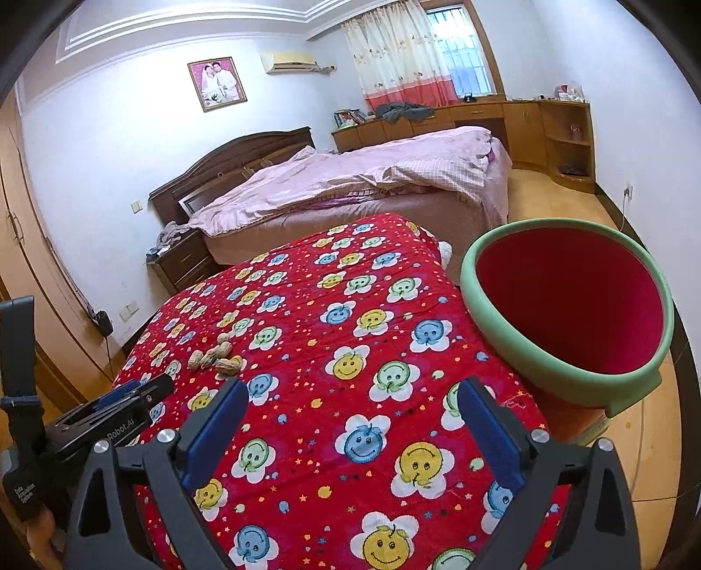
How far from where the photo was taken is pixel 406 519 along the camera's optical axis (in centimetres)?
11.1

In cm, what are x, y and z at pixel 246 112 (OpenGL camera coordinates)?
(-110.8, 204.0, -215.2)

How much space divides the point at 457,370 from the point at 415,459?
72 millimetres

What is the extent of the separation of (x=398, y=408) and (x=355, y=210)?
93.2 cm

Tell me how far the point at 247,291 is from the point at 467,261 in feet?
1.06

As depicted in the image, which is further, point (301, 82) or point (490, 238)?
point (301, 82)

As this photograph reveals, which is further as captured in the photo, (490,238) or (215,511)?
(490,238)

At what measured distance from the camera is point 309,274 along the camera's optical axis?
0.38m

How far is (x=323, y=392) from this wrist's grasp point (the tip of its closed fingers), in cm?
8.7

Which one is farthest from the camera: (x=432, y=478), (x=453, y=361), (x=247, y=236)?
(x=247, y=236)

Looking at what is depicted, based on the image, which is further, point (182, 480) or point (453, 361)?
point (453, 361)

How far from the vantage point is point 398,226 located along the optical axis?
1.381ft

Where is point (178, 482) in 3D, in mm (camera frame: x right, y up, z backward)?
(-44, -45, -46)

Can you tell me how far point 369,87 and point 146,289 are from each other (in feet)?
11.60

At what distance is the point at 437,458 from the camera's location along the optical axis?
0.14 m

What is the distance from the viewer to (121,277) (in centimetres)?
150.8

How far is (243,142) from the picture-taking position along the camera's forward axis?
7.111 ft

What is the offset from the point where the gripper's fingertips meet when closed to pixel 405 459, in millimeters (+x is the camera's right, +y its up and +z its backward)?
(32, -58, -13)

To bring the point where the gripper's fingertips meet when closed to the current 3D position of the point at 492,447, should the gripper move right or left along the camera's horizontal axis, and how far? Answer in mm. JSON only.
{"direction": "right", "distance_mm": 46}

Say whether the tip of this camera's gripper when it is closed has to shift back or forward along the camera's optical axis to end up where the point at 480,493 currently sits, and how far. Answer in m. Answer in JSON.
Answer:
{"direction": "back", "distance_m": 0.021}

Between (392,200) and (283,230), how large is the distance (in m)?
0.59

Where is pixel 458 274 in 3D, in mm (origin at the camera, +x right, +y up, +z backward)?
(374, 107, -888)

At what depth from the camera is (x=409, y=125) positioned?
2.65m

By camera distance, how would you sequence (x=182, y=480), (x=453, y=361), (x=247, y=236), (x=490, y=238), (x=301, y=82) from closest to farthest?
(x=182, y=480), (x=453, y=361), (x=490, y=238), (x=247, y=236), (x=301, y=82)

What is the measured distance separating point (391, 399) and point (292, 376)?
0.314 ft

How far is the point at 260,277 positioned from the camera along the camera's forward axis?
0.43 meters

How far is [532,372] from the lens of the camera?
15.0 centimetres
